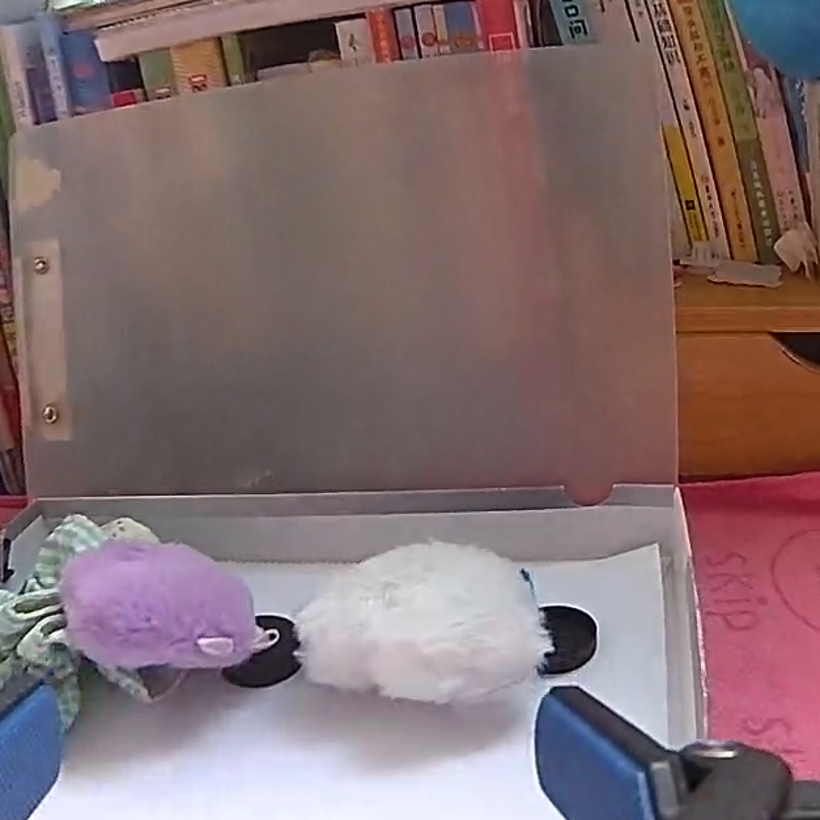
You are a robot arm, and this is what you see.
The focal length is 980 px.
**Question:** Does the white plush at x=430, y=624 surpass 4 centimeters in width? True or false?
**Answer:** True

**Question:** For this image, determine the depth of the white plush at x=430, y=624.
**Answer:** 31.1 centimeters

